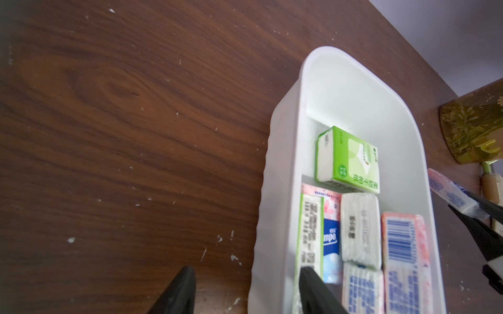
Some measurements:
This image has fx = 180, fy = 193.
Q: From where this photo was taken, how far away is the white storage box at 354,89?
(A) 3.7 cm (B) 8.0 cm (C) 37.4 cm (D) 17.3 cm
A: (D)
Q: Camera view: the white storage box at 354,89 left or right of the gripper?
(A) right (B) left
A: (A)
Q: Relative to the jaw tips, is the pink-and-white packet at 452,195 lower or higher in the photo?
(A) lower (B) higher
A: (B)
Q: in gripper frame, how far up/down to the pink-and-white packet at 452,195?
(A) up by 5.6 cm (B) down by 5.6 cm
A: (B)
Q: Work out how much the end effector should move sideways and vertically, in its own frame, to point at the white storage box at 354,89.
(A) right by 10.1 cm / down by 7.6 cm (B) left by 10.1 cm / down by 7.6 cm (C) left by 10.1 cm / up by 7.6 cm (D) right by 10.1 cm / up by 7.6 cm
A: (D)
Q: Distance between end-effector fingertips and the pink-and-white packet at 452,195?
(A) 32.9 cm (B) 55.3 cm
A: (A)
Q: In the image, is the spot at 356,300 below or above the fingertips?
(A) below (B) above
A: (A)
